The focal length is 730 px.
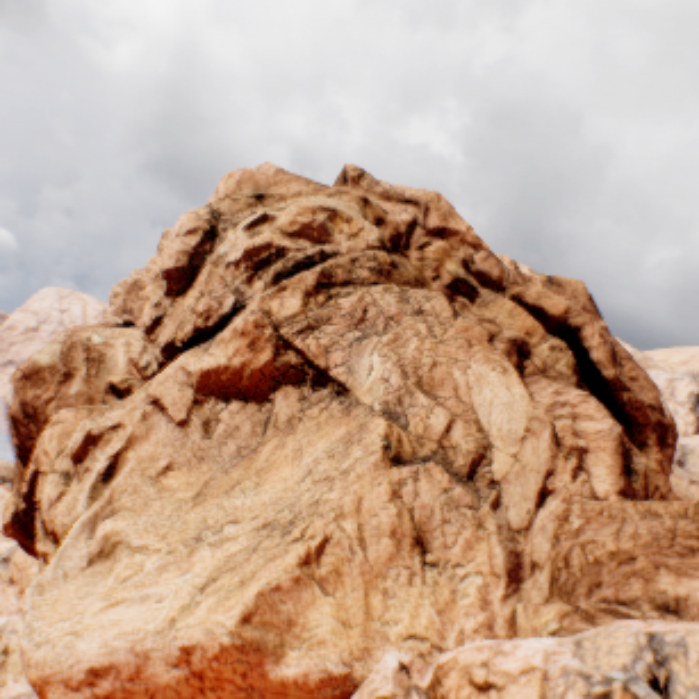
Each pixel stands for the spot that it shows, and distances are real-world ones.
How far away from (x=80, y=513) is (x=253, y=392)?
8228mm

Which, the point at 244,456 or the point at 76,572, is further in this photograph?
the point at 244,456

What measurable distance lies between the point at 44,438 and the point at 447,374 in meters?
18.8

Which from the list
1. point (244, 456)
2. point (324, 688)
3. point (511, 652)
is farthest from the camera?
point (244, 456)

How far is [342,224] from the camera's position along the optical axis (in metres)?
34.8

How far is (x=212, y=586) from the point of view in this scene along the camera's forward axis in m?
24.7

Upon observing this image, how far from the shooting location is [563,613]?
2536cm

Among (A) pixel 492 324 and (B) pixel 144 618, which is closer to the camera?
(B) pixel 144 618

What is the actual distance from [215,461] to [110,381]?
11.0 meters

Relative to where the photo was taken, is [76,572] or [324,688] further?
[76,572]

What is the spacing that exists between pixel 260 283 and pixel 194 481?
9.08 m

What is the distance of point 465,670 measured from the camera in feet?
70.9

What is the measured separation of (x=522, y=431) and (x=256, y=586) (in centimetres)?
1372

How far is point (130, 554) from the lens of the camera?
26.2 metres

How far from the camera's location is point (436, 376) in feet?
103

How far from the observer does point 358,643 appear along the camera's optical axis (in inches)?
970

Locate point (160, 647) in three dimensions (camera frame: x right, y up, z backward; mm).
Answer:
(-6060, -9576, -23494)

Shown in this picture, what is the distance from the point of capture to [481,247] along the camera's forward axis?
39.4 meters

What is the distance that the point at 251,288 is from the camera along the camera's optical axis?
3215 centimetres

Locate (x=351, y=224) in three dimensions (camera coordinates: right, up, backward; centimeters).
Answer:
(11, 601, -3497)

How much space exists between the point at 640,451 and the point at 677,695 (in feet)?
71.0

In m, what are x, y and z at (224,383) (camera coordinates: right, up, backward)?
(-5.25, -1.44, -30.58)

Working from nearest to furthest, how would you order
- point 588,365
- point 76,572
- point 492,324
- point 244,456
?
point 76,572
point 244,456
point 492,324
point 588,365
